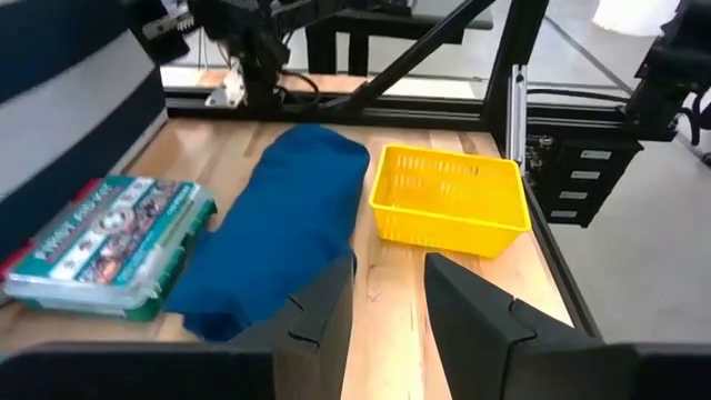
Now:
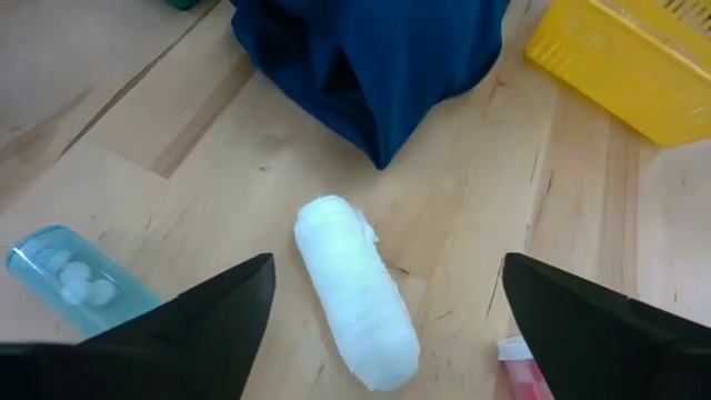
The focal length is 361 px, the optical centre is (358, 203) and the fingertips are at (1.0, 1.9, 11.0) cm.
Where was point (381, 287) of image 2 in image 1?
out of view
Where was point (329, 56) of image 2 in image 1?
[246, 322]
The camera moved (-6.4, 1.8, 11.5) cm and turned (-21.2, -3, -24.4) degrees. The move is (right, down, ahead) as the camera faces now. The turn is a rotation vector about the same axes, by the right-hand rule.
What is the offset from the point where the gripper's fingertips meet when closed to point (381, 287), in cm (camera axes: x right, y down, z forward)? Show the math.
Match in image 1: out of view, so can't triangulate
Depth by eye ≈ 14.4 cm
Right of the camera = (x - centre x) · depth / focal length = (381 - 358) · 14.4 / 361 = 0.9 cm
Down from the camera = (y - centre y) · depth / focal length = (287 - 203) · 14.4 / 361 = 3.4 cm
From the fingertips = (right, down, depth) - fingertips = (0.9, 3.4, 14.4) - (1.0, 1.9, 11.0) = (-0.1, 1.5, 3.4) cm
Is that point where the fingertips would close? no
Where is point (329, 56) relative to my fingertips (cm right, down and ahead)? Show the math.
Match in image 1: (246, 322)
Lens distortion: small
With the camera's turn undone = (246, 322) rotated by (21.2, 3, 24.4) degrees = (259, 137)
Disparity in y = 137 - 56 = 81 px
Pixels from centre = 137 - 203 = -66 px
Depth = (focal length · move down - pixels from centre · move ahead) / disparity = (361 · 1.8 - (-66) · 11.5) / 81 = (649.8 - (-759)) / 81 = 1408.8 / 81 = 17.4 cm
Right of the camera = (x - centre x) · depth / focal length = (329 - 358) · 17.4 / 361 = -1.4 cm
Down from the camera = (y - centre y) · depth / focal length = (56 - 203) · 17.4 / 361 = -7.1 cm
From the fingertips = (right, down, depth) - fingertips = (-1.4, -7.1, 17.4) - (1.0, 1.9, 11.0) = (-2.4, -9.0, 6.4) cm
Is that point where the fingertips would close? no
